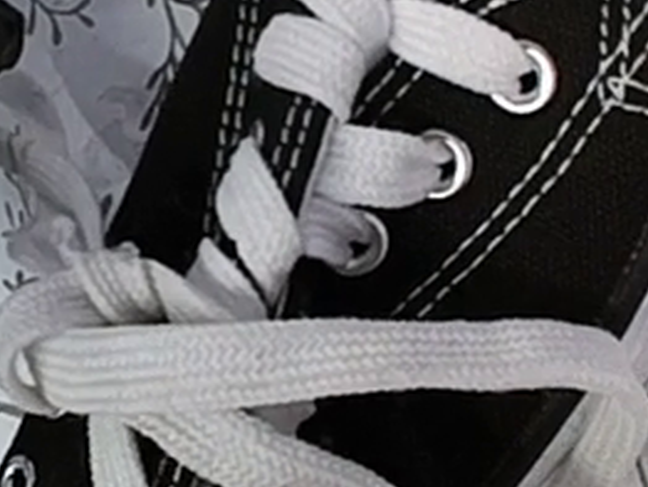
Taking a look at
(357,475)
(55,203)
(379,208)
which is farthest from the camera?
(55,203)

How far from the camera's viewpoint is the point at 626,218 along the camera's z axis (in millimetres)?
104

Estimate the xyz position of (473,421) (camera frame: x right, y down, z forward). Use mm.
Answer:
(20, 23, 109)

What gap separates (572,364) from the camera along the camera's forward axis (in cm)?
9.2

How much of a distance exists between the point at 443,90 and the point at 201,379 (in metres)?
0.050

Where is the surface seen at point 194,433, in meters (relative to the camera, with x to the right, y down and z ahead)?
(-0.014, 0.021, 0.092)

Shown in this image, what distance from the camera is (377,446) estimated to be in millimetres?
113

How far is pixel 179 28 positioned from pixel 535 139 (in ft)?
0.312

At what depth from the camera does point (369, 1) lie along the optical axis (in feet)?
0.349

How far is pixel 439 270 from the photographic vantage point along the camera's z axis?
0.375ft

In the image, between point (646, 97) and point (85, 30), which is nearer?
point (646, 97)

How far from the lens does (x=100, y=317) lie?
0.104 m

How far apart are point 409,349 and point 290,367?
0.013 meters

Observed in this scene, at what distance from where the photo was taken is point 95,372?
0.312 ft

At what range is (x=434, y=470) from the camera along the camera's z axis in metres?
0.110

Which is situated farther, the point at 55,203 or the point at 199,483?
the point at 55,203

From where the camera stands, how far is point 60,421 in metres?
0.130

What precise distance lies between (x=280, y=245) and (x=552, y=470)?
4.8 cm

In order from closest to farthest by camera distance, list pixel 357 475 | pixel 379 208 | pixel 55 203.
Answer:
pixel 357 475
pixel 379 208
pixel 55 203

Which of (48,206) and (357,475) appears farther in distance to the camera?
(48,206)

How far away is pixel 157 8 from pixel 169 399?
0.372ft

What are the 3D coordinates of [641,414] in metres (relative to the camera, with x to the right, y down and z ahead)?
(0.043, 0.023, 0.108)
